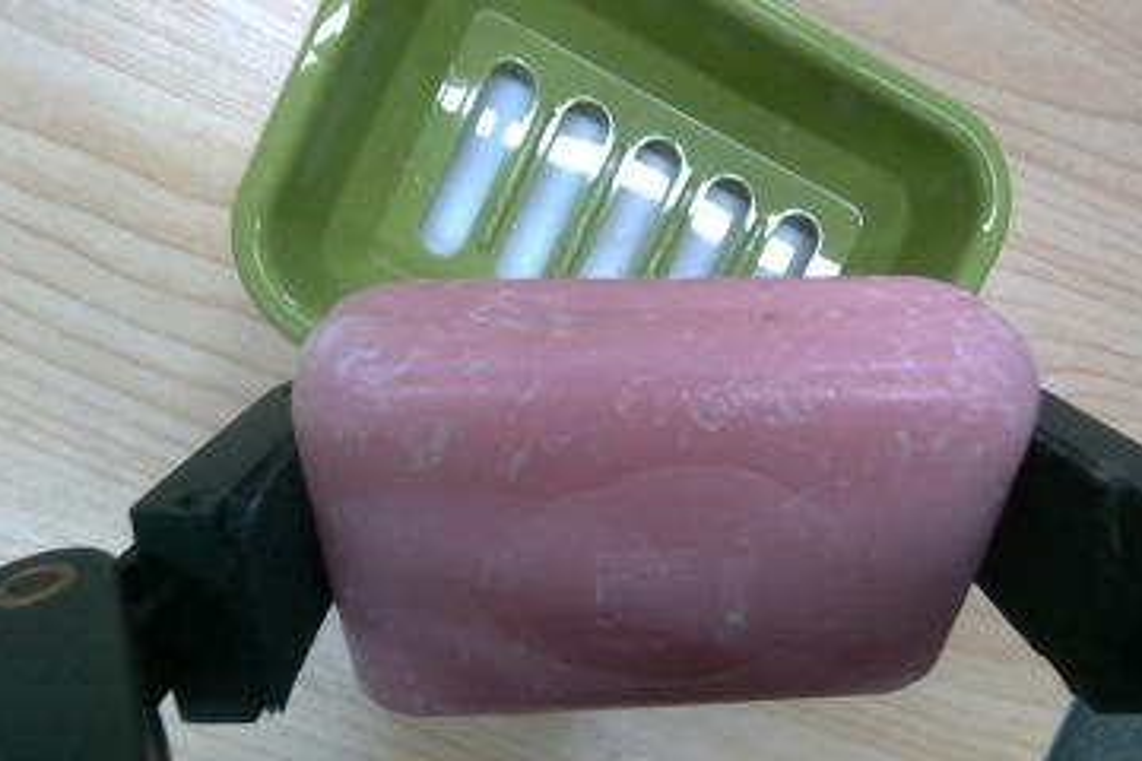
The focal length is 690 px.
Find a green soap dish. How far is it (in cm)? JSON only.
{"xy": [512, 137], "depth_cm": 14.7}
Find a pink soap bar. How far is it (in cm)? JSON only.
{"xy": [658, 480], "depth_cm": 6.4}
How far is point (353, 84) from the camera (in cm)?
12.2
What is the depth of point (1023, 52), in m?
0.164
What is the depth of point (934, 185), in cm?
13.8
